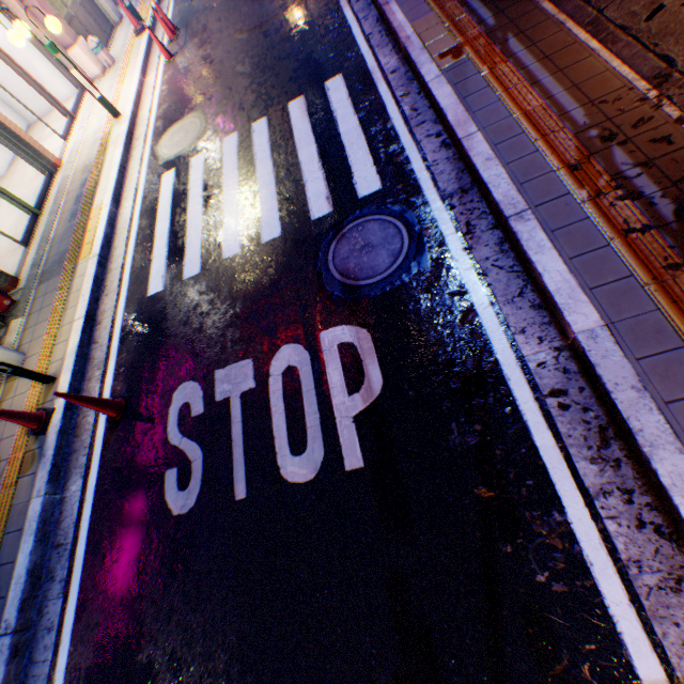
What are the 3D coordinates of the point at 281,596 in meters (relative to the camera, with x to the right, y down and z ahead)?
(-0.53, 2.26, 3.03)

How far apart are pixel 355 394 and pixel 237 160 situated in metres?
5.13

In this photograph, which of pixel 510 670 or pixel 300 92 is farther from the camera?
pixel 300 92

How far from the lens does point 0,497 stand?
462 cm

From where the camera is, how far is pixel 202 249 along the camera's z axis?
18.2 ft

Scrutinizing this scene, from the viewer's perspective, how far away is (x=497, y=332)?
3248 mm

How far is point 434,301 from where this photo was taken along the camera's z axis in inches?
143

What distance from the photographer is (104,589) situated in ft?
12.2

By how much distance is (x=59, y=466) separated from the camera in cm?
460

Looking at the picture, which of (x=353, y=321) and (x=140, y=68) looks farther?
(x=140, y=68)

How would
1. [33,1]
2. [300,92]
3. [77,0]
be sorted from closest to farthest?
[300,92]
[33,1]
[77,0]

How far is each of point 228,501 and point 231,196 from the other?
15.8ft

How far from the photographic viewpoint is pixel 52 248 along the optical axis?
23.6ft

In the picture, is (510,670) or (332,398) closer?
(510,670)

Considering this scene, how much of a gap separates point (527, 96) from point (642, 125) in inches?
50.2

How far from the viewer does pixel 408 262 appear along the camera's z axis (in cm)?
395

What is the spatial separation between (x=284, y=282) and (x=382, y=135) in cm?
266

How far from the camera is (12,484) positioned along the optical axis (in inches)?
183

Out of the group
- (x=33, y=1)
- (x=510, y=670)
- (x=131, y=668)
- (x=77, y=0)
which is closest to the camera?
(x=510, y=670)

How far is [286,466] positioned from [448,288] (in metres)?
2.51

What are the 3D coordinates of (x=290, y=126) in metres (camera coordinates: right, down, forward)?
(-0.92, -3.81, 6.04)

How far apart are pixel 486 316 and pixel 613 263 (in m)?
1.08

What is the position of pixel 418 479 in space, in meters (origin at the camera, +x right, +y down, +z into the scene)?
(0.67, 1.20, 2.99)
